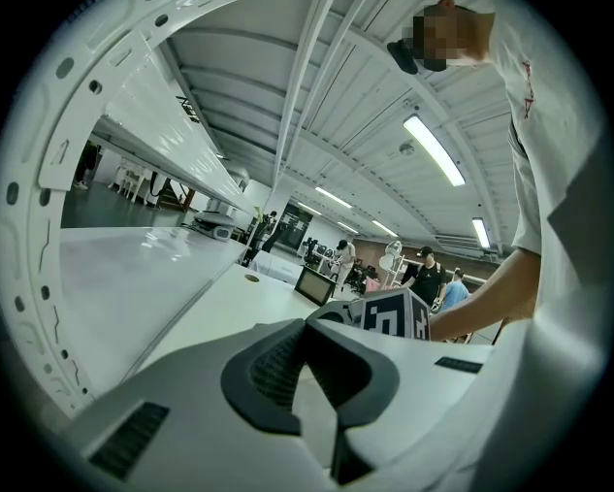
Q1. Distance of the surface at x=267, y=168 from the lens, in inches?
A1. 45.1 inches

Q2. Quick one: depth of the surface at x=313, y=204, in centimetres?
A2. 429.9 centimetres

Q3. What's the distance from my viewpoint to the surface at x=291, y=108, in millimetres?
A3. 436 millimetres

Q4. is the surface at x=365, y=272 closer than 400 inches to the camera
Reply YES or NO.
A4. YES

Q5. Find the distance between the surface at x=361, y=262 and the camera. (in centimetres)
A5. 478.2 centimetres

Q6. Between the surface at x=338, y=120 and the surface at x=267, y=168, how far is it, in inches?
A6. 65.1 inches

